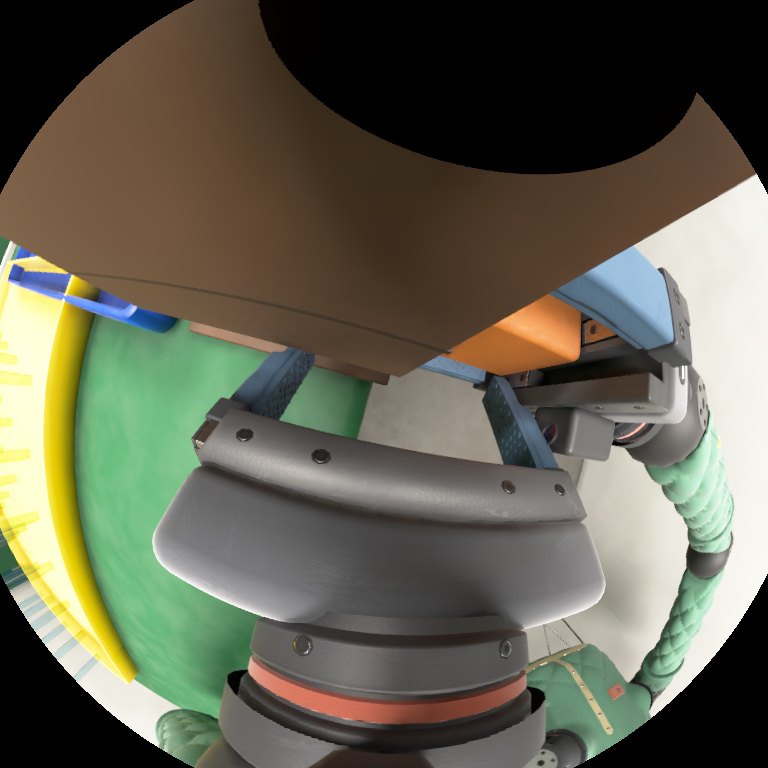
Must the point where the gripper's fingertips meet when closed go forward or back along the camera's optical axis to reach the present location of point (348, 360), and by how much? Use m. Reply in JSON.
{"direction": "back", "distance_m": 0.037}

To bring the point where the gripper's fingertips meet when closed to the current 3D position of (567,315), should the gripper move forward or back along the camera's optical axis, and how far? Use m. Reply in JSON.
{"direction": "back", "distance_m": 0.069}

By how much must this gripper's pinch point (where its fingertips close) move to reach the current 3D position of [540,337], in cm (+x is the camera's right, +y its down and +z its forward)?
(4.5, -0.8, -7.0)

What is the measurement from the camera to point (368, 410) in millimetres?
911

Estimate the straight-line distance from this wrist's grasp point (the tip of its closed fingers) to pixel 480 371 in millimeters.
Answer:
51

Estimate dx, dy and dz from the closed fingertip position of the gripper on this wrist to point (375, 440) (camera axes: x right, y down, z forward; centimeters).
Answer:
(-4.3, 21.1, 75.4)

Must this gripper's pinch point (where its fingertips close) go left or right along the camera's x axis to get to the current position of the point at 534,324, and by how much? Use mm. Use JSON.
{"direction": "right", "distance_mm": 42}

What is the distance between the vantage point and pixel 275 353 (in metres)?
0.116

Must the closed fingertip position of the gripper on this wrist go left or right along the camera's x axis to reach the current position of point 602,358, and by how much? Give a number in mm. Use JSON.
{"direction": "right", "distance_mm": 81}

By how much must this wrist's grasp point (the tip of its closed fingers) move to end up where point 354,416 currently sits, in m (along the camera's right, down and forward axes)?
(-0.035, 0.034, 0.044)

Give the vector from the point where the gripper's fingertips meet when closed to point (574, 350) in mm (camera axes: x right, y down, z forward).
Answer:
(63, -4, -69)

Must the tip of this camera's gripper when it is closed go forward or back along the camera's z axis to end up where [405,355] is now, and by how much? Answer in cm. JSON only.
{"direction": "back", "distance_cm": 7.6}

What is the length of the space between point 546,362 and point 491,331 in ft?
0.116

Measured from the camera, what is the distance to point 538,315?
0.081 metres

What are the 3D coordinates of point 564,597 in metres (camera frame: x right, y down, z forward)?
(0.040, 0.048, 0.033)

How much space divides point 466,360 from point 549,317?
58 millimetres

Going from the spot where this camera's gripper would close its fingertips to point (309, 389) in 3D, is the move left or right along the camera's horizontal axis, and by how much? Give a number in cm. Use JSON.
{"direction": "left", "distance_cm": 6.9}

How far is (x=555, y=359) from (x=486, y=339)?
3.2 cm

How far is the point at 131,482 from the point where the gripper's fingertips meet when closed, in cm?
30.0

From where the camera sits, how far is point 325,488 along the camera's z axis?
0.170ft
